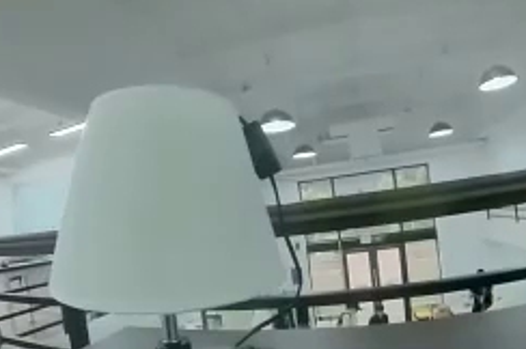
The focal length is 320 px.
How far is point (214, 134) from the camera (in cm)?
25.4
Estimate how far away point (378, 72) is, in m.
5.099
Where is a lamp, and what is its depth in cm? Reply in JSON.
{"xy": [169, 197], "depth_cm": 21.9}
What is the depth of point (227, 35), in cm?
400.0
